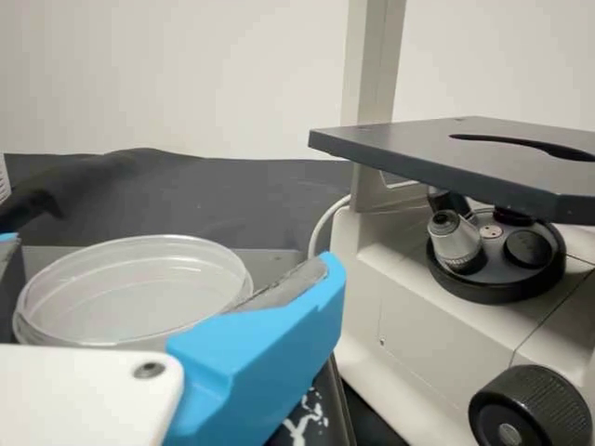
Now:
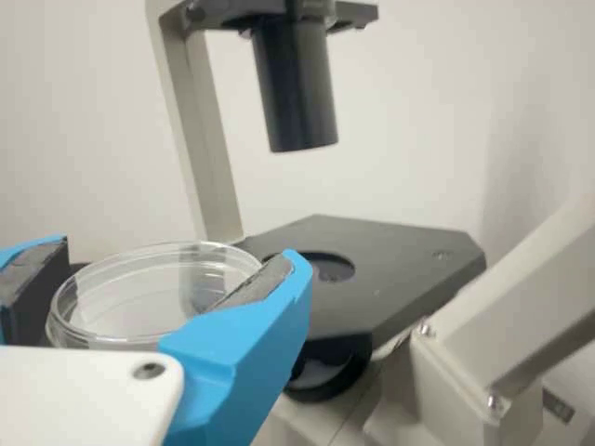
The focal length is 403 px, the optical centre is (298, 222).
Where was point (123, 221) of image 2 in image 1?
[205, 105]
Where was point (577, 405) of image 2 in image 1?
out of view
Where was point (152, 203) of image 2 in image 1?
[237, 91]
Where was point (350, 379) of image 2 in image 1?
[541, 283]
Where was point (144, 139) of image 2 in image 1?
[242, 18]
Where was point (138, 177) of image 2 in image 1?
[228, 61]
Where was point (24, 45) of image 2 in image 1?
out of view
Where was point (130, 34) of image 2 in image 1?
out of view
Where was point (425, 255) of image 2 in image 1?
out of view
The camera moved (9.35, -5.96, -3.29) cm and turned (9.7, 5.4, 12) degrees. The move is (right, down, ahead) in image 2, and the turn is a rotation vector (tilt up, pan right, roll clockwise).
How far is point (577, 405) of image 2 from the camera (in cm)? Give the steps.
In image 1: out of view, so can't triangulate
Depth by eye ~ 24.2 cm
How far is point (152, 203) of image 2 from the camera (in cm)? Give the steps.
In image 1: (237, 91)
Lens distortion: small
With the camera's turn undone = (237, 91) rotated by (-9.7, -5.4, -12) degrees = (182, 180)
Disparity in x = 182 - 152 = 30 px
Pixels from centre = 182 - 298 = -116 px
Depth = (focal length * move right - pixels from centre * move ahead) / disparity = (403 * 9.35 - (-116) * (-3.29)) / 30 = (3768.05 - 381.64) / 30 = 3386.41 / 30 = 112.9 cm
